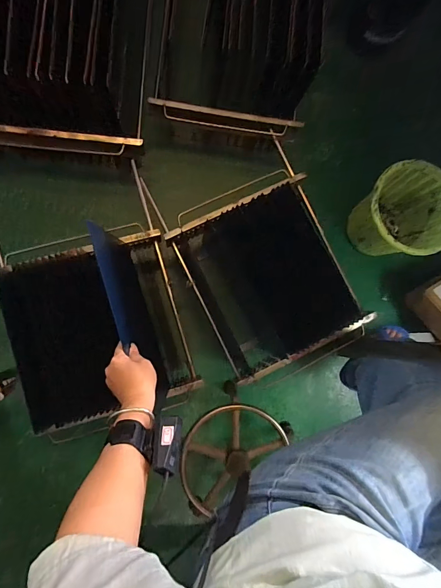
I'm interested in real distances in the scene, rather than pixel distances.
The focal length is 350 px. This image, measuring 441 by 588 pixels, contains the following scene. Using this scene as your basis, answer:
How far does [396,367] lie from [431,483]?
0.284 m

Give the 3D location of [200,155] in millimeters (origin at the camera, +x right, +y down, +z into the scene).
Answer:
(-67, -461, 1153)

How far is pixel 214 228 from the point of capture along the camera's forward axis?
3.346 ft

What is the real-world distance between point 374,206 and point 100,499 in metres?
0.919

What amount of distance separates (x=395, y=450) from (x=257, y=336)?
1.908 feet

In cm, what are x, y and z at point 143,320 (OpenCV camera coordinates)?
(-19.3, 6.7, 87.0)

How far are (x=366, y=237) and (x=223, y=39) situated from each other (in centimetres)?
70.4

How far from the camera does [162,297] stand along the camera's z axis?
89.8 centimetres

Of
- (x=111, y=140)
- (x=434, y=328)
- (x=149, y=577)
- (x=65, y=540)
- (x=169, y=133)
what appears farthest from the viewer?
(x=434, y=328)

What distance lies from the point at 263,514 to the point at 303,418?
824 millimetres

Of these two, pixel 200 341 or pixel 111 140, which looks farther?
pixel 200 341

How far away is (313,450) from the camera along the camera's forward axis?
0.484 m

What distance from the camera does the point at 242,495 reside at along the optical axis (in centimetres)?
44.3

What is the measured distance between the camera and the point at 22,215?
1.047m

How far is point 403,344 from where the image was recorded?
98.1cm

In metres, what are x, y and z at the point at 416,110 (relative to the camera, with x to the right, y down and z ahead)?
(0.577, -0.541, 1.031)

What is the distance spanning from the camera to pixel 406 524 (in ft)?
1.423

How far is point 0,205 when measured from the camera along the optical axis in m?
1.008

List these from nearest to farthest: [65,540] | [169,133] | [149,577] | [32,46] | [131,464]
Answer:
[149,577] → [65,540] → [131,464] → [32,46] → [169,133]

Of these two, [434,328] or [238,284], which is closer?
[238,284]

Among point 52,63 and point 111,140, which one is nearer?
point 52,63

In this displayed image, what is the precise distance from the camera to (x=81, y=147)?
947mm

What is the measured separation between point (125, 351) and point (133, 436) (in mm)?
165
